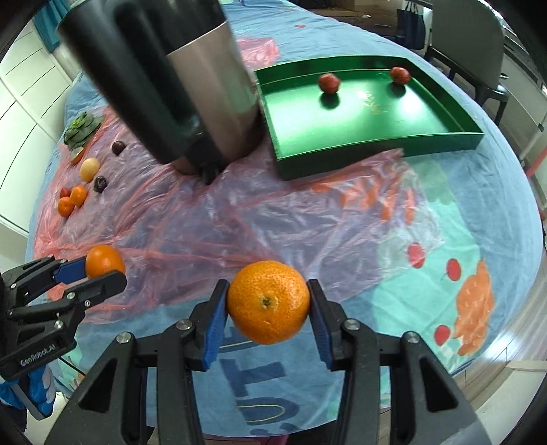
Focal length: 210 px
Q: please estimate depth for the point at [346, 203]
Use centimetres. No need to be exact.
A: It's 17 centimetres away.
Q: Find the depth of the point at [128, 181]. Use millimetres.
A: 266 millimetres from the camera.
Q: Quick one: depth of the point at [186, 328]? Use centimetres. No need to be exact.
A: Around 7 centimetres.
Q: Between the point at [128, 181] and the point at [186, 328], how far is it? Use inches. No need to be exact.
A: 11 inches or so.
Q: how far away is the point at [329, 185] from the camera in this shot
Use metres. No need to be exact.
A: Somewhere near 0.18 metres.
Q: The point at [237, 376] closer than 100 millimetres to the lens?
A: no
